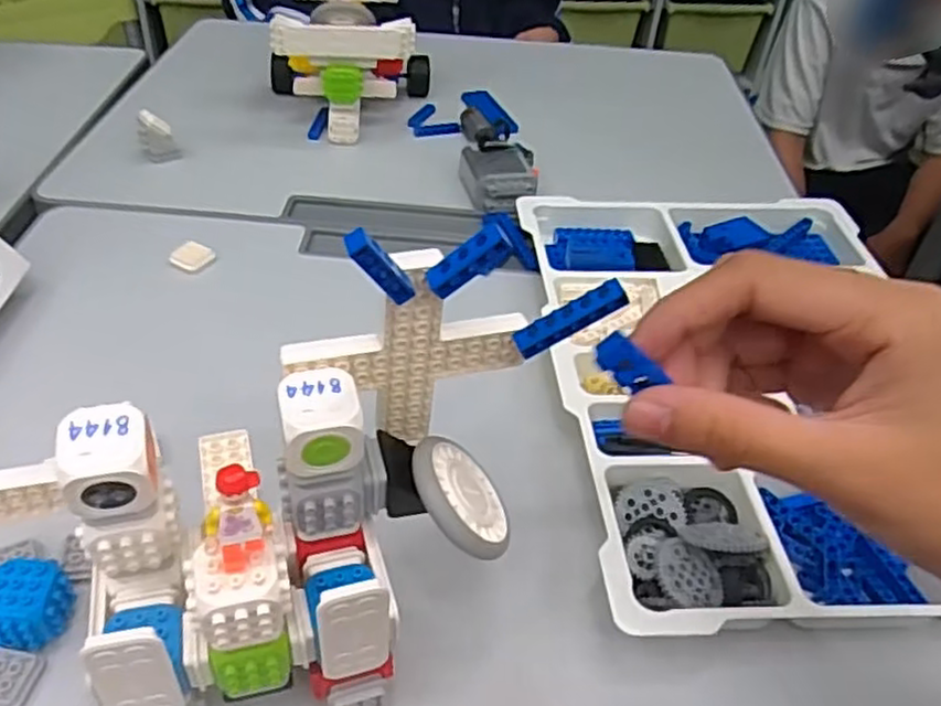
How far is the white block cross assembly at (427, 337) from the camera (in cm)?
31.2
